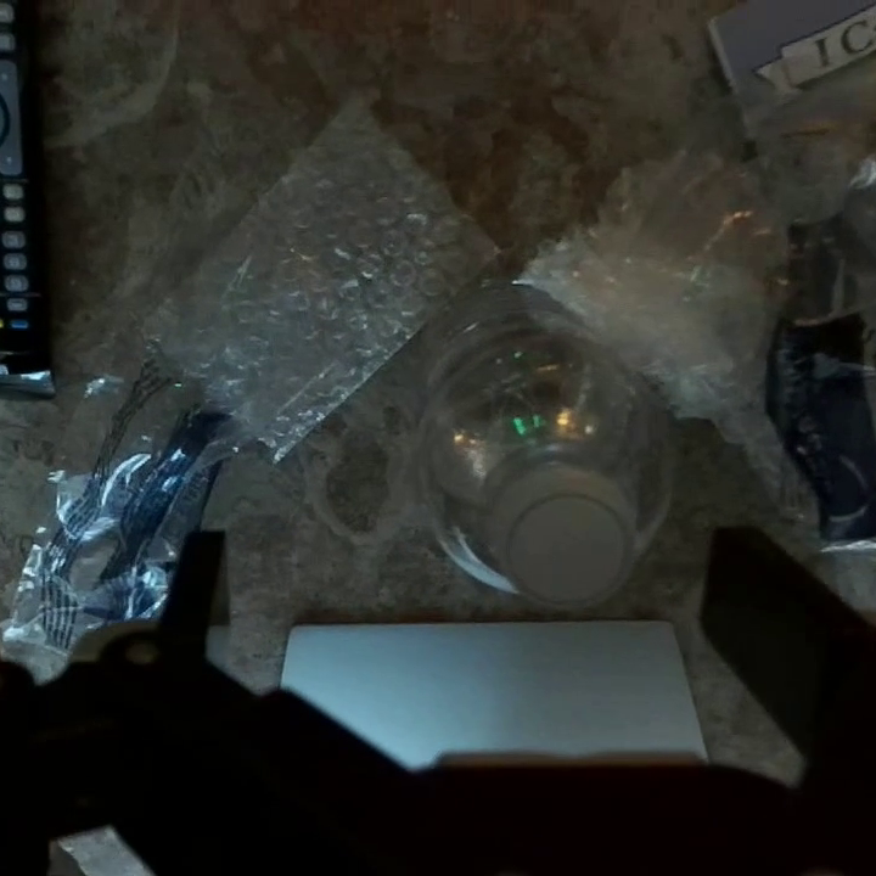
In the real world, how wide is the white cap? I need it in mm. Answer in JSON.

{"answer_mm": 29}

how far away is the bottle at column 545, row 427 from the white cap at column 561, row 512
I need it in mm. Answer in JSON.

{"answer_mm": 35}

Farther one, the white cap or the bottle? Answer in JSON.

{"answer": "bottle"}

